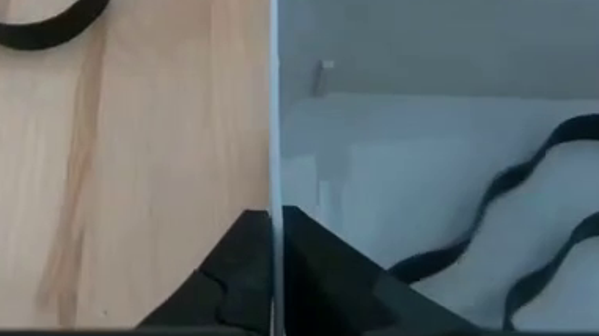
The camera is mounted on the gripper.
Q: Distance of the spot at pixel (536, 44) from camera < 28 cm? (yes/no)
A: yes
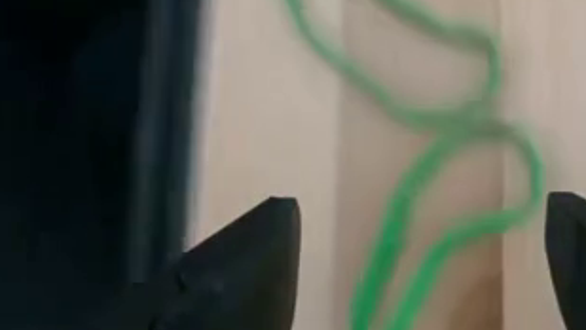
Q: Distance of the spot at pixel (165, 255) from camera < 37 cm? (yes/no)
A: yes
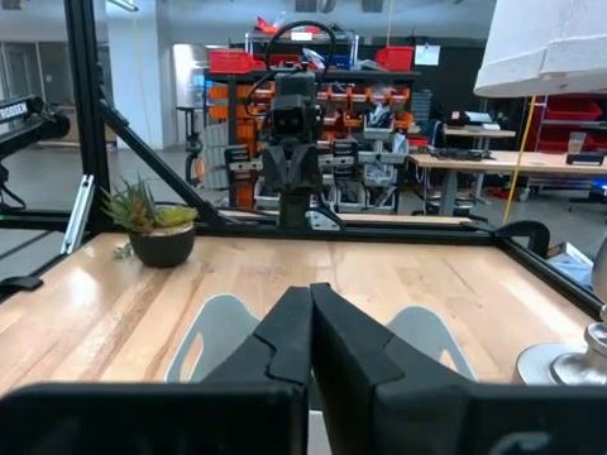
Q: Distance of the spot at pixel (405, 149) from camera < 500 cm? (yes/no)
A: yes
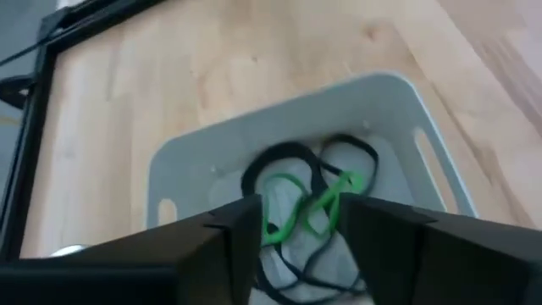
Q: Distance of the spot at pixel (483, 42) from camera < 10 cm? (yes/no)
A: no
